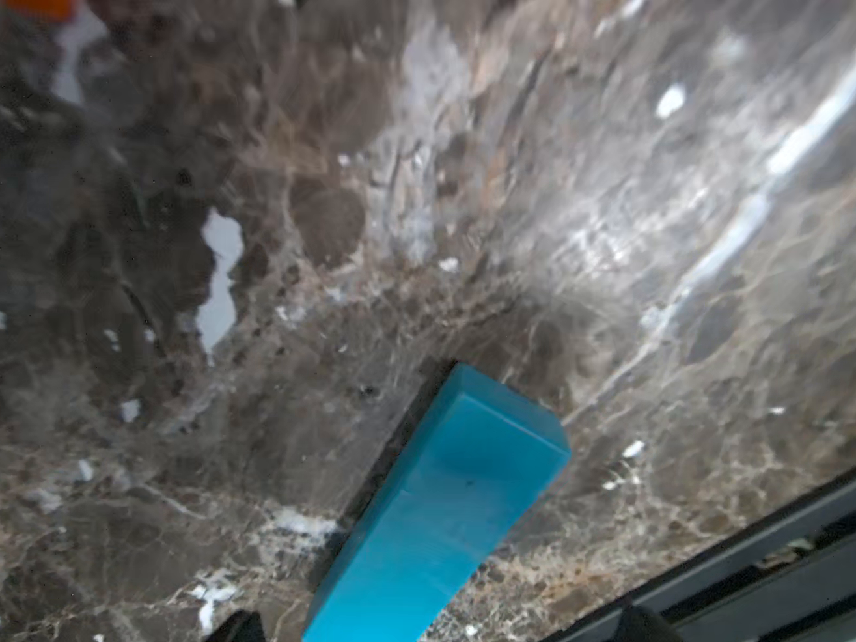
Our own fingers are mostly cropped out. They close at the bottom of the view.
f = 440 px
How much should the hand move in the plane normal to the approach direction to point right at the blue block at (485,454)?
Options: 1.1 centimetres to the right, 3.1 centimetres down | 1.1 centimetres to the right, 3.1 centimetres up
1.1 centimetres to the right, 3.1 centimetres up
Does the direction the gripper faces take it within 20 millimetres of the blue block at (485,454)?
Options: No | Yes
No
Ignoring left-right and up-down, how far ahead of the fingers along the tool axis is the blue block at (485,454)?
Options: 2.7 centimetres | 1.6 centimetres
1.6 centimetres
